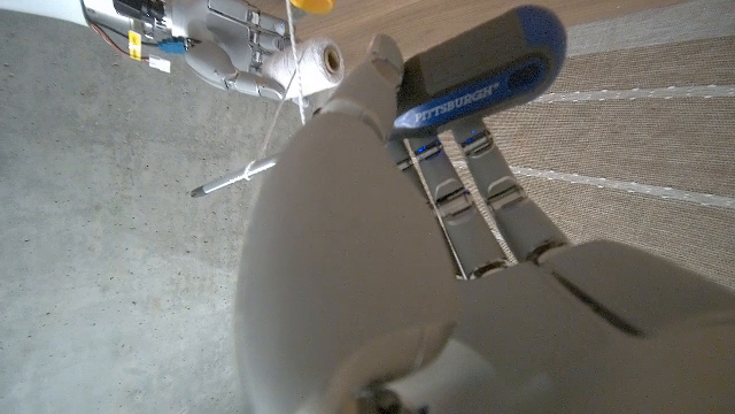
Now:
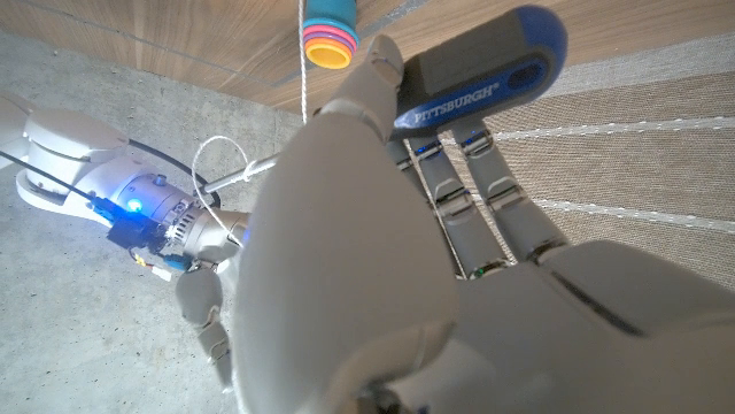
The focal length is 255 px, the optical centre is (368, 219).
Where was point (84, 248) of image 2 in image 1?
[75, 198]
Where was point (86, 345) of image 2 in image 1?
[83, 291]
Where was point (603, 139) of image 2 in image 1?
[594, 107]
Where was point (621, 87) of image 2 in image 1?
[619, 51]
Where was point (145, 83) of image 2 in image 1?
hidden
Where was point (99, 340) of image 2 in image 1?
[95, 288]
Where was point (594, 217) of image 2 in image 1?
[575, 187]
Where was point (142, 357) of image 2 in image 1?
[138, 305]
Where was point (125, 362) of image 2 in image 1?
[122, 310]
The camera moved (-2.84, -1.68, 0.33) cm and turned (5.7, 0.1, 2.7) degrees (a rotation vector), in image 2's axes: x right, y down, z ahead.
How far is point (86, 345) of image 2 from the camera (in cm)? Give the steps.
In image 1: (83, 291)
Lens distortion: small, but non-square pixels can throw off triangulation
Depth ≈ 64.0 cm
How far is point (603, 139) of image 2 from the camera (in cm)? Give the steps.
In image 1: (594, 107)
Lens distortion: small, but non-square pixels can throw off triangulation
Depth ≈ 36.0 cm
